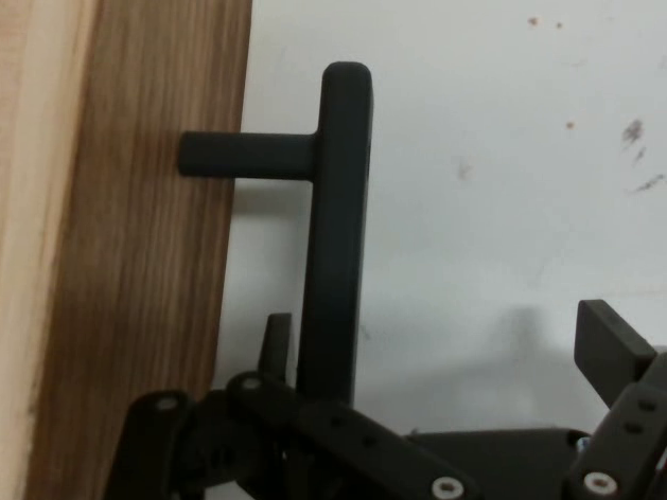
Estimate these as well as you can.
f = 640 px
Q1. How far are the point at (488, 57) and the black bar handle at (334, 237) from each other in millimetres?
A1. 113

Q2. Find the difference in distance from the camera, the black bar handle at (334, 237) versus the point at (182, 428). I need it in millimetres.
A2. 53

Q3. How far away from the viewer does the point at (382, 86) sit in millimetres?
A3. 245

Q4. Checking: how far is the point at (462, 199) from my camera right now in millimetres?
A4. 231

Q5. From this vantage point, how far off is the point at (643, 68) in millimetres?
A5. 233

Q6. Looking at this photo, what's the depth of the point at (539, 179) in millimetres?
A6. 229

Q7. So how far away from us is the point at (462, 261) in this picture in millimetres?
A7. 226

